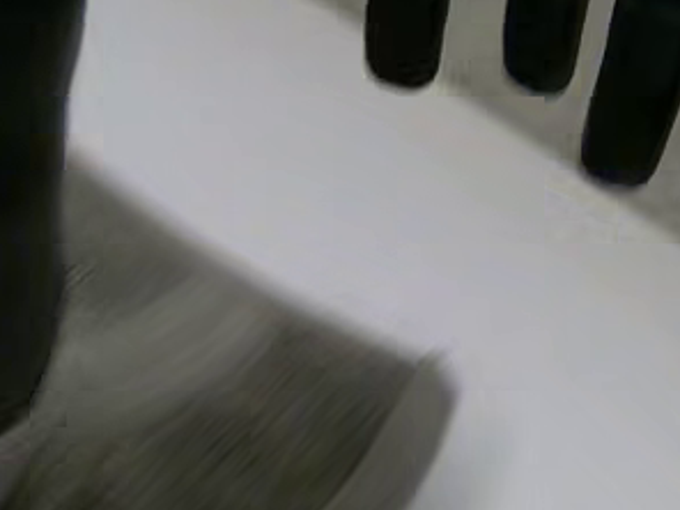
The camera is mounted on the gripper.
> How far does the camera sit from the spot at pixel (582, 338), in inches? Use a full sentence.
The spot at pixel (582, 338) sits 18.3 in from the camera.
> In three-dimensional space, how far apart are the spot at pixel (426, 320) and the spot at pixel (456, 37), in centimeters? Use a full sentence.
The spot at pixel (426, 320) and the spot at pixel (456, 37) are 32.6 cm apart.
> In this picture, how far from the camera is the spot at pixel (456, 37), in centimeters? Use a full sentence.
Seen from the camera, the spot at pixel (456, 37) lies at a depth of 67.1 cm.
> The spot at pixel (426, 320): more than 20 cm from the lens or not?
yep
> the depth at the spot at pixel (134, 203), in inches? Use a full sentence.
The spot at pixel (134, 203) has a depth from the camera of 14.8 in.
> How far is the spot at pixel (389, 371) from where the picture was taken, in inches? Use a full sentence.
The camera sees the spot at pixel (389, 371) at a depth of 14.3 in.
